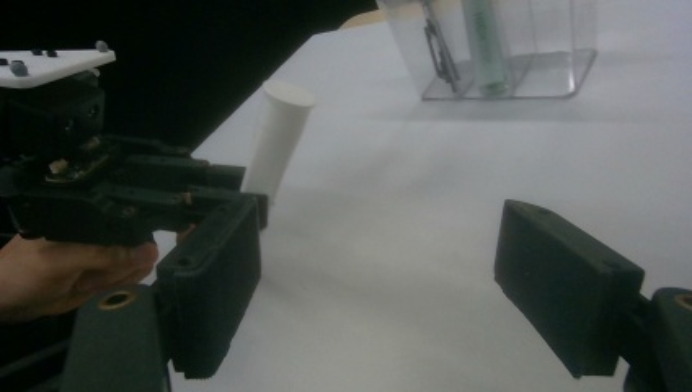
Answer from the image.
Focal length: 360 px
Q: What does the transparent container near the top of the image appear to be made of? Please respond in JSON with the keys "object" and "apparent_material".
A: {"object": "transparent container", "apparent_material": "clear plastic"}
Q: So how far is the spot at pixel <44, 265> from the point at <279, 147>?
A: 14.1 centimeters
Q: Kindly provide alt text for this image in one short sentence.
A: A dark mechanical gripper holds a white cylinder over a pale table, seen from between another gripper's jaws.
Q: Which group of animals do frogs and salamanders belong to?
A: Amphibians
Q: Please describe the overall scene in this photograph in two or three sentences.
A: Two dark gripper jaws frame the foreground above a pale tabletop, while at the left a hand is near another dark mechanical device that appears to hold a white cylindrical object. A clear container with a few items inside stands at the top of the view, and the area beyond the table's left edge is very dark.
